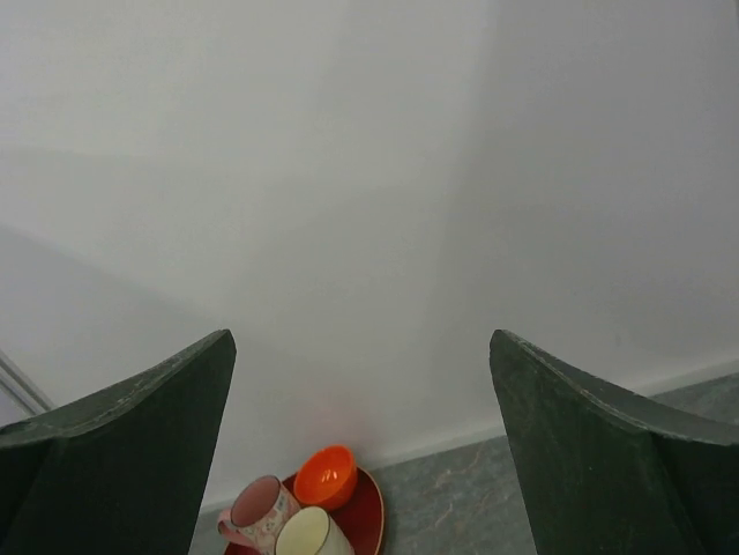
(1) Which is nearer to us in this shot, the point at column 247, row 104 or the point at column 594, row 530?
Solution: the point at column 594, row 530
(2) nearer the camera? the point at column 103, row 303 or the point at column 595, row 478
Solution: the point at column 595, row 478
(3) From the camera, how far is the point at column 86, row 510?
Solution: about 7.2 cm
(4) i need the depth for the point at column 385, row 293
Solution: about 67.0 cm
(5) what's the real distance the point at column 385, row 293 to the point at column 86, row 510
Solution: about 60.3 cm
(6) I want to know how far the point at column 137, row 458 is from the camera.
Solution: about 8.8 cm
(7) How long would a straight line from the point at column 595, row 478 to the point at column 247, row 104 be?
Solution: about 59.1 cm
